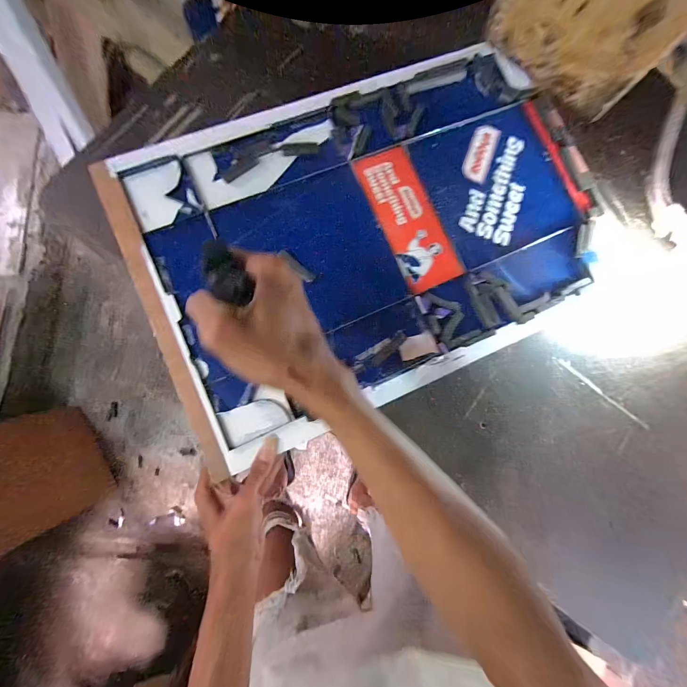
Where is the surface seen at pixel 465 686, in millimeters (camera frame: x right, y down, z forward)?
(134, 375, 324)

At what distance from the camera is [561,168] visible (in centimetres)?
43.5

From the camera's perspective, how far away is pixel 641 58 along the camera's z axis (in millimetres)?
204

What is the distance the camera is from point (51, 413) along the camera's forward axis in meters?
1.001

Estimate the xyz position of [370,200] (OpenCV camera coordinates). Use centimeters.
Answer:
(3.6, -19.1, 39.6)

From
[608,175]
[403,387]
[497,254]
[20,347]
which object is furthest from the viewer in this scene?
[20,347]

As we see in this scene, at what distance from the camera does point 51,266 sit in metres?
1.036

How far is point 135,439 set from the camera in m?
1.058

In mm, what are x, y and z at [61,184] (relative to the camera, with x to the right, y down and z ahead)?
(-979, -550, 1028)

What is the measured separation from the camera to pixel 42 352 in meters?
1.055

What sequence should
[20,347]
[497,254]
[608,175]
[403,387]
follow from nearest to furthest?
[403,387], [497,254], [608,175], [20,347]

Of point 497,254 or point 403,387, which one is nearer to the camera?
point 403,387

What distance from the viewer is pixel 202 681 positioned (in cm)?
24.7

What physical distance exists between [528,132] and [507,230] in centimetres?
15.9

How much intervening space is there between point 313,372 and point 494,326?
29.0cm

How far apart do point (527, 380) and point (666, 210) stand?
0.938 ft

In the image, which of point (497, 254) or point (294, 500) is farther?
point (294, 500)

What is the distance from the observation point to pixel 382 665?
377 millimetres

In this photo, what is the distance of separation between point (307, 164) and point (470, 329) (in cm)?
30.2

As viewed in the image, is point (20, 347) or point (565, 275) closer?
point (565, 275)

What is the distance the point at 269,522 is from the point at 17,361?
1.042 metres

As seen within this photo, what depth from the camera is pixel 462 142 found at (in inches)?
16.47

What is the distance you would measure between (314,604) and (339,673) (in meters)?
0.094
